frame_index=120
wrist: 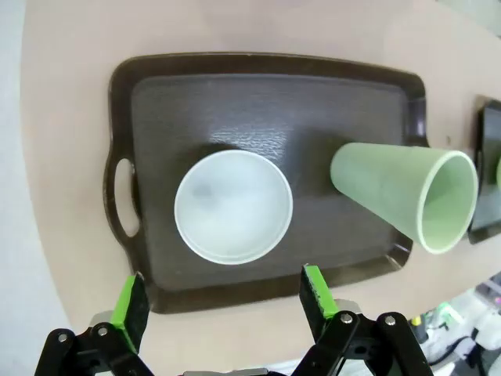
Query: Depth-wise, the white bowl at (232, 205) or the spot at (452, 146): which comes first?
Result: Should be the white bowl at (232, 205).
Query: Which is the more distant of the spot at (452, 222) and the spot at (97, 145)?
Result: That would be the spot at (97, 145).
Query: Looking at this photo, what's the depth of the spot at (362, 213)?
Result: Roughly 37.0cm.
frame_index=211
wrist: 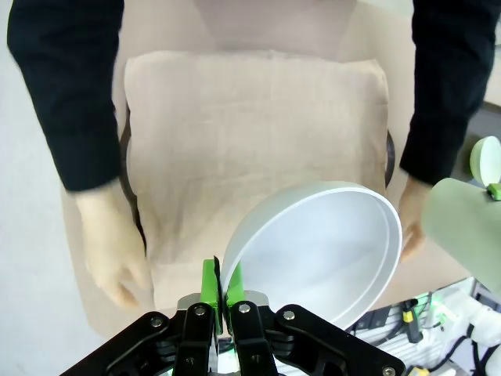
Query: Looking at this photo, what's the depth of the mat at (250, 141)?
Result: Around 40.8cm.
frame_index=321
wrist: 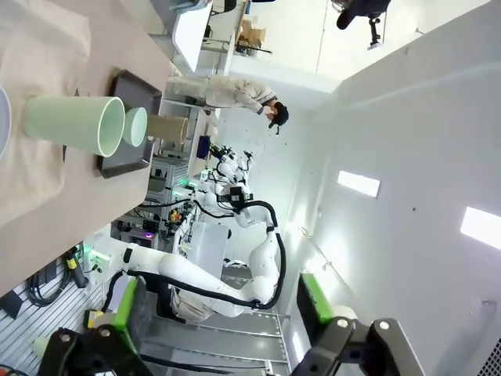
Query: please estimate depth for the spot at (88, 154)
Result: The depth is 60.6cm.
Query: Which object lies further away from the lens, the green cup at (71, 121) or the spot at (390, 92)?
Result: The spot at (390, 92) is the farther one.
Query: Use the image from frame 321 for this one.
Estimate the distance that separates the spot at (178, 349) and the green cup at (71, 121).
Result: I get 354.0cm.
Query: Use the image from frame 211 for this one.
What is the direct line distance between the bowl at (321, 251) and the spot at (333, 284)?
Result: Approximately 2.8cm.
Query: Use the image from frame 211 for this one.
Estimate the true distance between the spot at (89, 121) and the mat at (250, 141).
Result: That's roughly 23.6cm.
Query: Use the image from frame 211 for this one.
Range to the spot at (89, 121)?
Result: Depth: 22.5cm.
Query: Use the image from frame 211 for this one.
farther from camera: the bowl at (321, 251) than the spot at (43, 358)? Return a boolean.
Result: false
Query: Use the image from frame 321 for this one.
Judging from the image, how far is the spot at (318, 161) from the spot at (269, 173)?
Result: The distance is about 123.3cm.
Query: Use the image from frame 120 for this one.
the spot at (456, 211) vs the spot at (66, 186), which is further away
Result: The more distant is the spot at (66, 186).
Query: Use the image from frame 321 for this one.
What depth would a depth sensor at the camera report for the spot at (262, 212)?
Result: It's about 124.0cm away.
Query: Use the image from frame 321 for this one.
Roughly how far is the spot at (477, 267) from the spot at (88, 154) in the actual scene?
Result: Somewhere around 175.7cm.
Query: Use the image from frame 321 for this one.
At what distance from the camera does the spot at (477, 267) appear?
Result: I'd say 111.2cm.
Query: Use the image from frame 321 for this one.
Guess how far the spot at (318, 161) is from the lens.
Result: Approximately 421.9cm.
